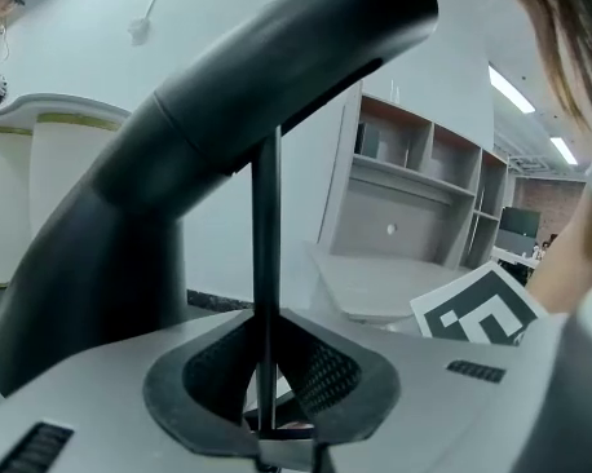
Input: Is the distance from the camera to the surface at (115, 129) greater than the distance to the surface at (403, 62)?
Output: No
Input: From where the camera sits, does the surface at (379, 154) lie nearer than the surface at (431, 281)?
Output: No
Input: I'm checking: the surface at (440, 283) further than 14 in from the camera?
Output: Yes
